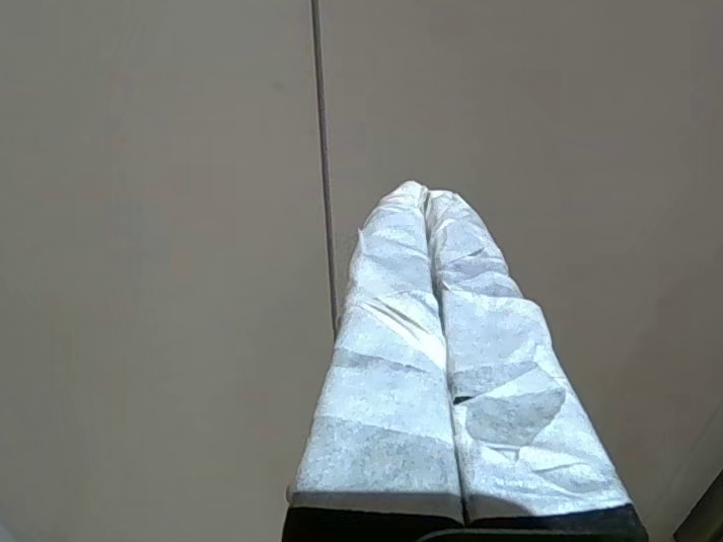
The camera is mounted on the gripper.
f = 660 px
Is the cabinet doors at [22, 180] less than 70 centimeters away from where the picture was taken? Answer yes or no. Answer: yes
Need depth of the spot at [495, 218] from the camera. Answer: 50.5 centimeters
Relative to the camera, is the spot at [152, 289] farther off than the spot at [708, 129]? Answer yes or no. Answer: yes
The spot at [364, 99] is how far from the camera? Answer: 42.8 centimeters
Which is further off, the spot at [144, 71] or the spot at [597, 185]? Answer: the spot at [597, 185]
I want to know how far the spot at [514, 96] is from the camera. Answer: 42.7 centimeters
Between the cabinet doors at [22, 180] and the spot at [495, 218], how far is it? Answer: 35.3 centimeters
